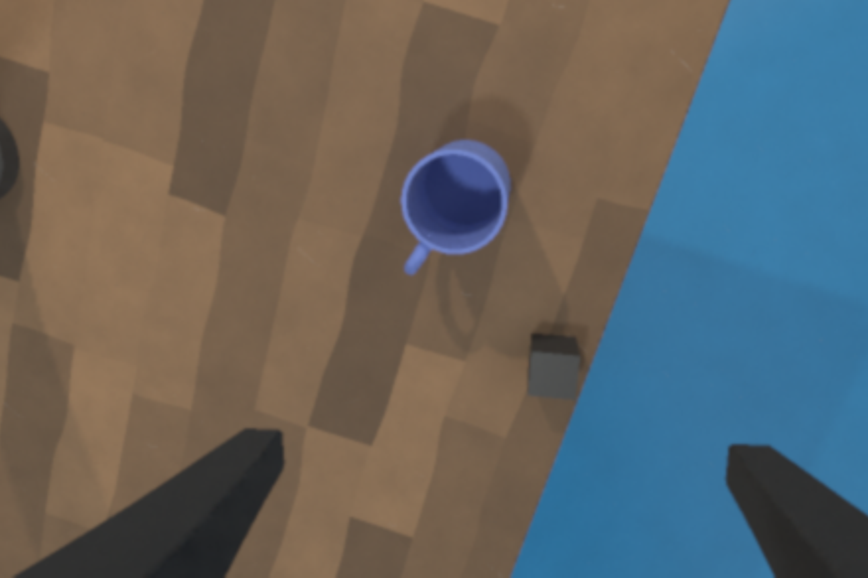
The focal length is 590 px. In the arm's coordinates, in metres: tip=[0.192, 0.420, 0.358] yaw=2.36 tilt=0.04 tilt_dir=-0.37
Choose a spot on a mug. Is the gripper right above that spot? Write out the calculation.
Mug: pixel (454, 200)
Where the gripper would land: (519, 177)
Error right in the picture ≈ -0.052 m
Error up in the picture ≈ -0.018 m
Picture right, in the arm's axes = (cos(yaw), sin(yaw)) = (cos(2.36), sin(2.36)) = (-0.710, 0.704)
Picture up, in the arm's axes = (-sin(yaw), cos(yaw)) = (-0.704, -0.710)
Move = error right × picture right + error up × picture up = -0.052 × (-0.710, 0.704) + (-0.018) × (-0.704, -0.710) = (0.050, -0.024) m
Goal = tip + move = (0.192, 0.420) + (0.050, -0.024) = (0.242, 0.396) m
Length of the move = √(0.050² + (-0.024)²) = 0.055 m
Lined up (within 0.02 m)? 0.055 ≥ 0.02, so no
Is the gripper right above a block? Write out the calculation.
Block: pixel (553, 365)
Where the gripper would land: (519, 177)
Error right in the picture ≈ 0.029 m
Error up in the picture ≈ -0.143 m
Picture right, in the arm's axes = (cos(yaw), sin(yaw)) = (cos(2.36), sin(2.36)) = (-0.710, 0.704)
Picture up, in the arm's axes = (-sin(yaw), cos(yaw)) = (-0.704, -0.710)
Move = error right × picture right + error up × picture up = 0.029 × (-0.710, 0.704) + (-0.143) × (-0.704, -0.710) = (0.080, 0.122) m
Goal = tip + move = (0.192, 0.420) + (0.080, 0.122) = (0.272, 0.542) m
Length of the move = √(0.080² + 0.122²) = 0.146 m
Lined up (within 0.02 m)? 0.146 ≥ 0.02, so no
